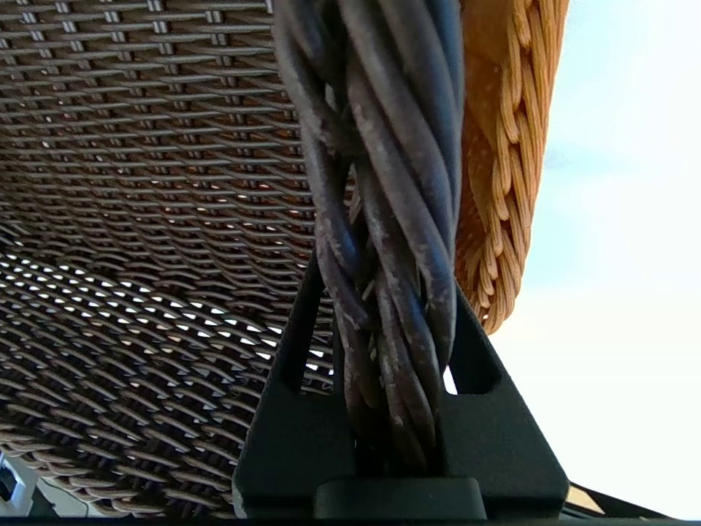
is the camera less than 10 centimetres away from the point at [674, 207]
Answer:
no
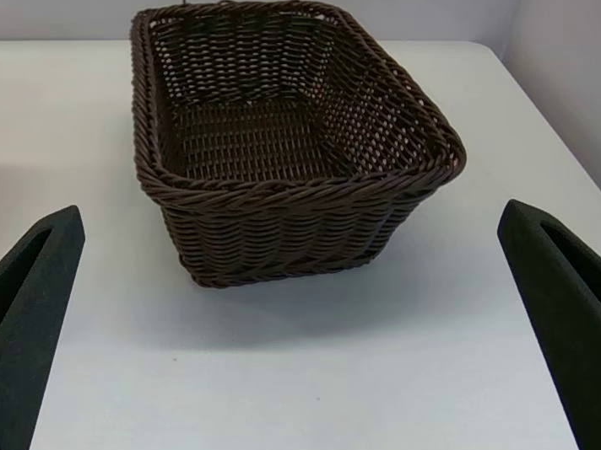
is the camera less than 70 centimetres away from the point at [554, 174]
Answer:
yes
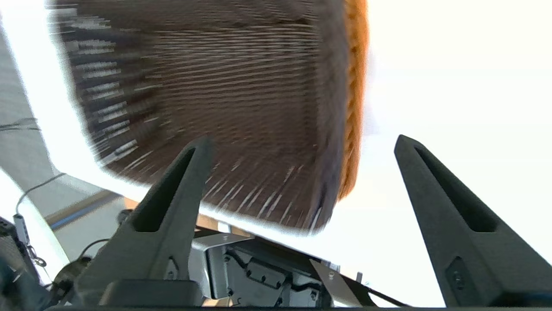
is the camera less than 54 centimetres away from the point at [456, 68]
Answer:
yes
